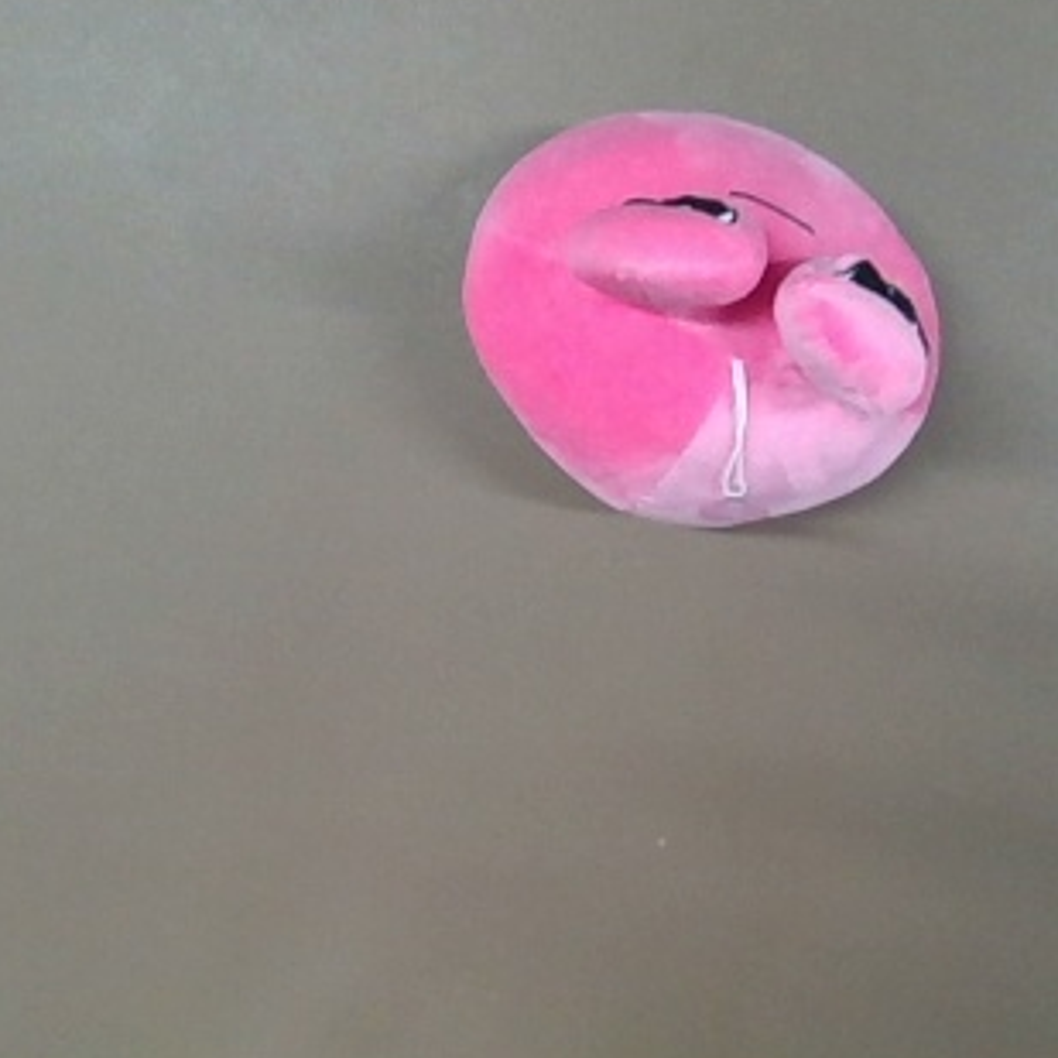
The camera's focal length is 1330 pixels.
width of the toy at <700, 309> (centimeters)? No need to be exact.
17

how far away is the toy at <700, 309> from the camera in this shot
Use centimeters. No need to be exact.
43

